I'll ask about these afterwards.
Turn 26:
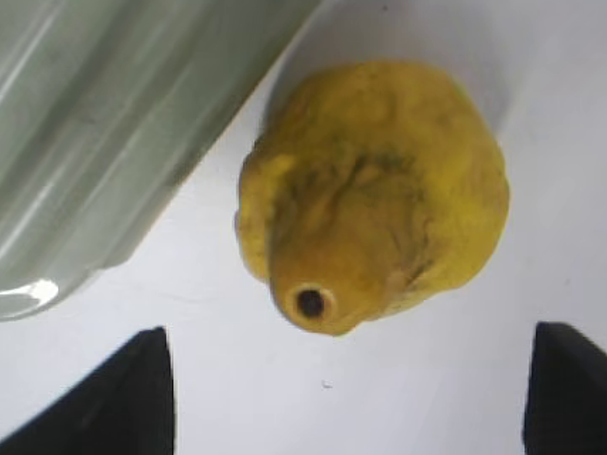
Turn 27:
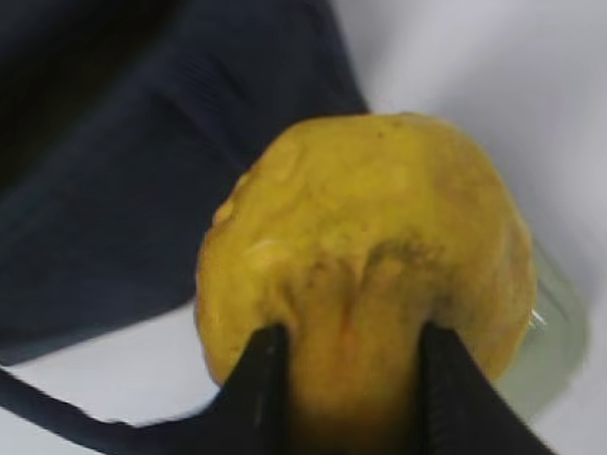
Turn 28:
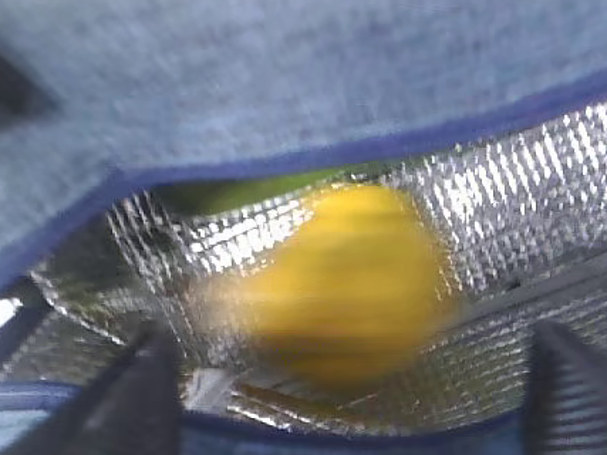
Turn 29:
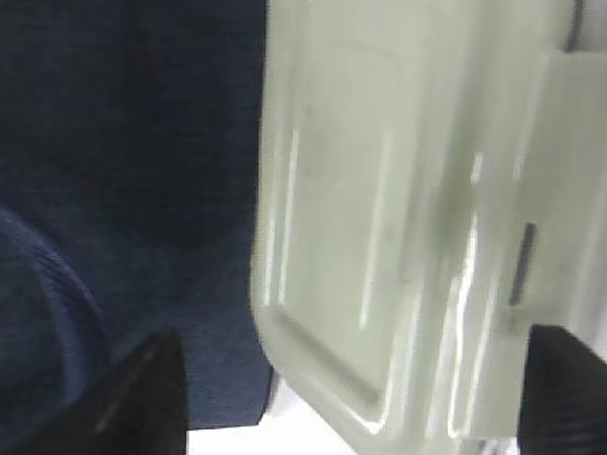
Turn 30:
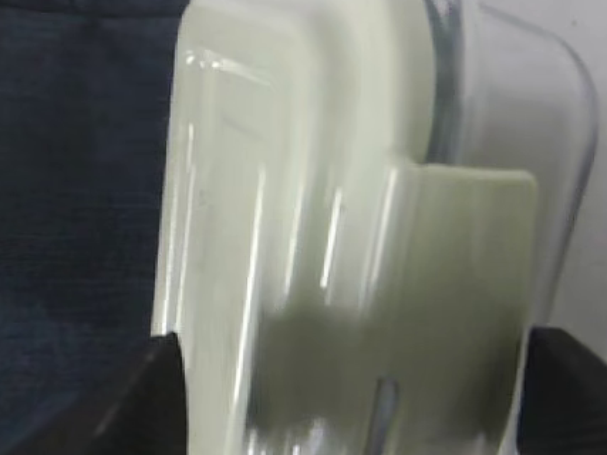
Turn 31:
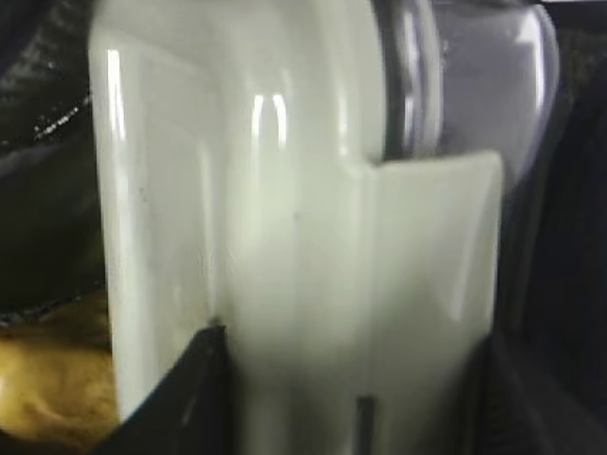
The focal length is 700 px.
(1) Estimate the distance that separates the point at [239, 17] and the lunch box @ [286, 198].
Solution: 26 mm
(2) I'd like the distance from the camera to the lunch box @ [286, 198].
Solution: 95 mm
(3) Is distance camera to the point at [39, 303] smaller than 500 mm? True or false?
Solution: true
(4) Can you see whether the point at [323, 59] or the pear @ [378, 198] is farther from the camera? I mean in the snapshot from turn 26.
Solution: the point at [323, 59]
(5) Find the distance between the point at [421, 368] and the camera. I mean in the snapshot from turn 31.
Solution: 98 mm
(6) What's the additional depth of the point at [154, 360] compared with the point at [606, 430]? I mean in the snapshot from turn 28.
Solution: 21 mm
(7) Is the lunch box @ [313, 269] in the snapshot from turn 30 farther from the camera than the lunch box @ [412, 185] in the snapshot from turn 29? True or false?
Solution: false
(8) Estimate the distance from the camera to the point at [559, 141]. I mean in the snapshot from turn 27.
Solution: 356 mm
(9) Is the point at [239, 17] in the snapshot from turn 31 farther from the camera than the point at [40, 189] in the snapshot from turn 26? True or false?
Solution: false
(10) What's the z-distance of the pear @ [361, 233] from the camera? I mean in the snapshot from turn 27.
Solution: 116 mm
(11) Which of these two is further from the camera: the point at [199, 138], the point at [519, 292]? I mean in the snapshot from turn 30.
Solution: the point at [199, 138]
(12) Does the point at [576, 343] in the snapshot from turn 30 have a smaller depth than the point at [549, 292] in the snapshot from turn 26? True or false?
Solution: true
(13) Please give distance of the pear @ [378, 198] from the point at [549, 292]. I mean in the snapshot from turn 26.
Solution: 114 mm
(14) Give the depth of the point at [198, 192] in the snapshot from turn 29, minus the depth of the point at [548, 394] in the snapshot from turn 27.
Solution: -97 mm
